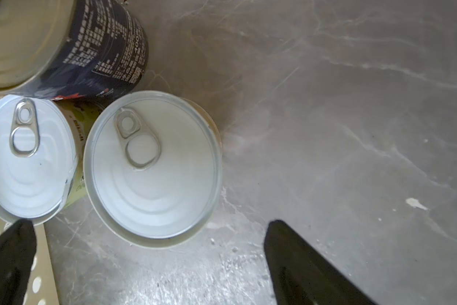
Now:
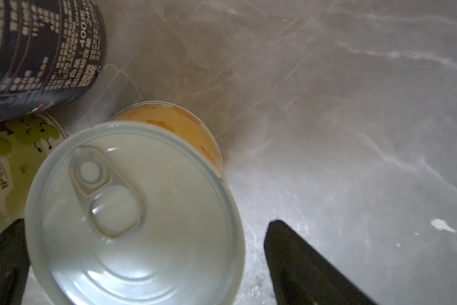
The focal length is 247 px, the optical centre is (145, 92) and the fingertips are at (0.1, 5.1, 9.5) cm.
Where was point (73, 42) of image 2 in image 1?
[131, 48]
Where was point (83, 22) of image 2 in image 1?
[137, 36]
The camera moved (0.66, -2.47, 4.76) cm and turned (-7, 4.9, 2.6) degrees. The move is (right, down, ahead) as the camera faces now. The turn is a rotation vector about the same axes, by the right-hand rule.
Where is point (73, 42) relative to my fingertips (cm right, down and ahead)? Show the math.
Same point in image 1: (131, 48)
Lens distortion: small
With the camera's turn undone = (131, 48) rotated by (7, -4.9, -2.6) degrees = (106, 17)
Shift in x = 106 - 73 = 33 px
Pixels from centre = 106 - 145 = -39 px
Depth = (focal length * move right - pixels from centre * move ahead) / shift = (247 * 0.66 - (-39) * 4.76) / 33 = (163.02 - (-185.64)) / 33 = 348.66 / 33 = 10.6 cm
Right of the camera = (x - centre x) * depth / focal length = (73 - 145) * 10.6 / 247 = -3.1 cm
Down from the camera = (y - centre y) * depth / focal length = (42 - 92) * 10.6 / 247 = -2.1 cm
From the fingertips = (right, down, depth) - fingertips = (-3.1, -2.1, 10.6) - (0.1, 5.1, 9.5) = (-3.2, -7.2, 1.1) cm
Between the fingers? no
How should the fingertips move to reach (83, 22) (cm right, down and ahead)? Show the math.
Same point in image 1: (137, 36)
Lens distortion: small
With the camera's turn undone = (137, 36) rotated by (7, -4.9, -2.6) degrees = (112, 4)
Shift in x = 112 - 83 = 29 px
Pixels from centre = 112 - 145 = -33 px
Depth = (focal length * move right - pixels from centre * move ahead) / shift = (247 * 0.66 - (-33) * 4.76) / 29 = (163.02 - (-157.08)) / 29 = 320.1 / 29 = 11.0 cm
Right of the camera ≈ -2.7 cm
Down from the camera ≈ -2.9 cm
From the fingertips = (right, down, depth) - fingertips = (-2.7, -2.9, 11.0) - (0.1, 5.1, 9.5) = (-2.8, -8.0, 1.5) cm
Between the fingers? no
